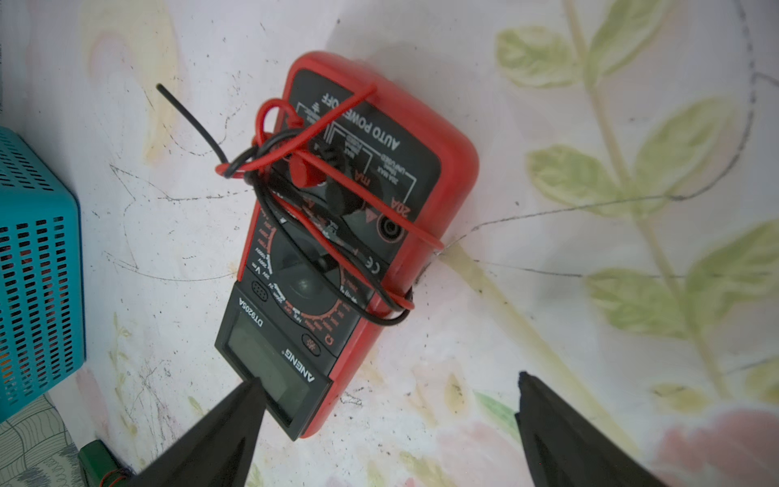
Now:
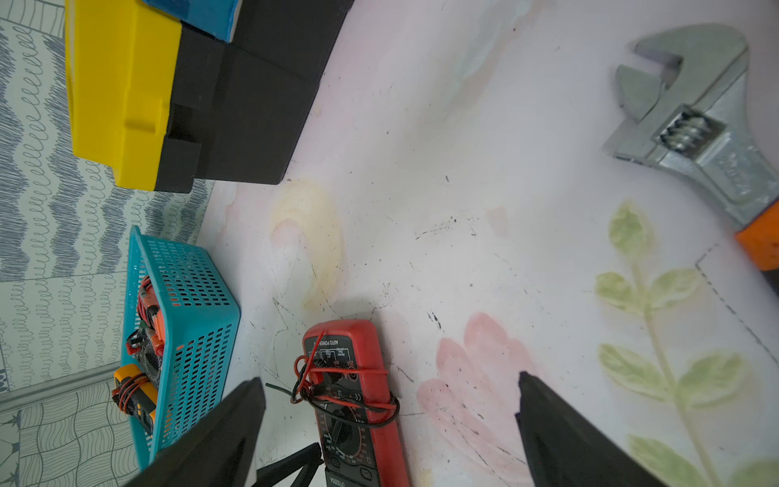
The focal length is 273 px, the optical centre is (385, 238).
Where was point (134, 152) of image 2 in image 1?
out of view
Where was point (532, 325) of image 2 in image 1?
[414, 48]
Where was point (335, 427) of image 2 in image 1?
moved
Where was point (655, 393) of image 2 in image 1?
[559, 78]
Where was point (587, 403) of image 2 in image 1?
[480, 133]
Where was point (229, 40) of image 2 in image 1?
out of view
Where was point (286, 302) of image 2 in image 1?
[125, 162]
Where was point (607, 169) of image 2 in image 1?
out of view
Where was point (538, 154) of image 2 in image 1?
out of view
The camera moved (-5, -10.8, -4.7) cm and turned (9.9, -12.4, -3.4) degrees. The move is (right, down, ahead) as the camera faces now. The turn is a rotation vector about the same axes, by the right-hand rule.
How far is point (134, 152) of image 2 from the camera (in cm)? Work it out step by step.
Same point in image 1: out of view, so can't triangulate
Depth by eye ~ 22.4 cm
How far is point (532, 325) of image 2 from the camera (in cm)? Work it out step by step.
Same point in image 1: (414, 48)
Lens distortion: small, but non-square pixels can throw off triangulation
Depth by eye ~ 17.4 cm
